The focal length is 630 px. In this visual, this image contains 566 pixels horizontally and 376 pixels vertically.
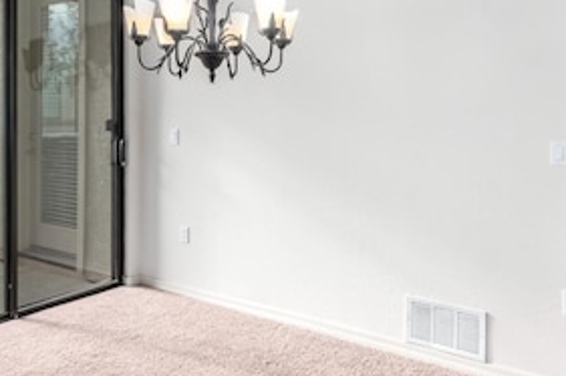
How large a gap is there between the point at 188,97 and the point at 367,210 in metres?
1.47

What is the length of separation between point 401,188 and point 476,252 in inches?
18.8

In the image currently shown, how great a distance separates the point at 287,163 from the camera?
385 cm

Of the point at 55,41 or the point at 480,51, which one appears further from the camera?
the point at 55,41

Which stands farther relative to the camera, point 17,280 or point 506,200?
point 17,280

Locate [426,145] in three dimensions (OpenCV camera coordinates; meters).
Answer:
(0.73, -0.23, 3.39)

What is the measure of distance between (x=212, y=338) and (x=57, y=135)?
164 centimetres

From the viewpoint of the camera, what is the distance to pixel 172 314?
4.03 metres

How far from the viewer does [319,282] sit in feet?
12.5

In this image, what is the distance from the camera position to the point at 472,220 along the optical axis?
3301 mm

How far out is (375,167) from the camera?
3546mm

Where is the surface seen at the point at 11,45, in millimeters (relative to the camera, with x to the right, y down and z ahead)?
(-1633, -854, 3557)

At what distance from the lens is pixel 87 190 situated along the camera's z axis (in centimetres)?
428

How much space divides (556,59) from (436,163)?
0.75m

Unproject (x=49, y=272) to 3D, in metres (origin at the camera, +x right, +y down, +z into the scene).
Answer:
(-1.54, 0.55, 4.10)

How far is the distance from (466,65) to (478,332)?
132 centimetres

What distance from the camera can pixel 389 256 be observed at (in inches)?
140

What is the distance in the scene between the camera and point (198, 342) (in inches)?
143

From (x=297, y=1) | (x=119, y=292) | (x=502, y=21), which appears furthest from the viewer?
(x=119, y=292)

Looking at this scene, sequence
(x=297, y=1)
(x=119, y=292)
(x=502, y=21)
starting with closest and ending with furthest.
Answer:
(x=502, y=21), (x=297, y=1), (x=119, y=292)

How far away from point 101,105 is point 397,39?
2.11 meters

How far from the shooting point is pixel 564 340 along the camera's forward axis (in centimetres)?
316

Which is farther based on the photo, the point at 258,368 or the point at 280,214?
the point at 280,214
